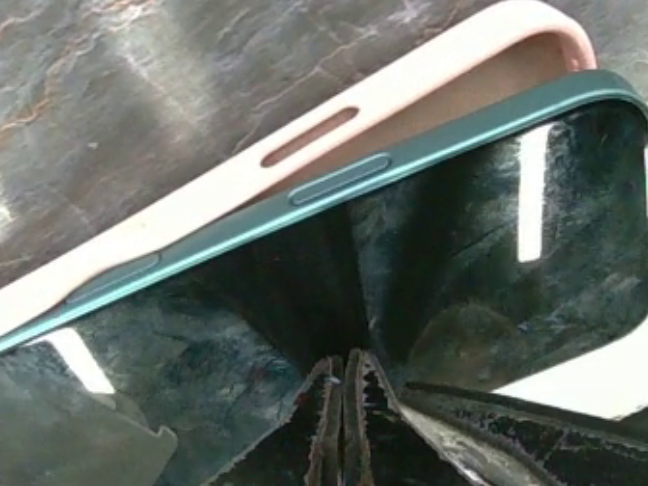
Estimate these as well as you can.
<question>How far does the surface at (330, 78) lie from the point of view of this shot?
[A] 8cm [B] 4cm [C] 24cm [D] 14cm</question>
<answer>[D] 14cm</answer>
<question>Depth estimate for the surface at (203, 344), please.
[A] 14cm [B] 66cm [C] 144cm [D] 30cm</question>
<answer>[A] 14cm</answer>
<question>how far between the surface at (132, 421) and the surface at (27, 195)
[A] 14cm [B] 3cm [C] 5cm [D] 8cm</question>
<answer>[C] 5cm</answer>
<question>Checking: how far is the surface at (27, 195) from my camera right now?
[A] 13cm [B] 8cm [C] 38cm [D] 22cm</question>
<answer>[A] 13cm</answer>
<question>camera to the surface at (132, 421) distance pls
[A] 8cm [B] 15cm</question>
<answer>[B] 15cm</answer>
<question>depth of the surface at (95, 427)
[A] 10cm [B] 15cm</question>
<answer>[B] 15cm</answer>
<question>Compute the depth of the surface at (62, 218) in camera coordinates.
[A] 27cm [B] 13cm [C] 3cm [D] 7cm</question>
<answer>[B] 13cm</answer>
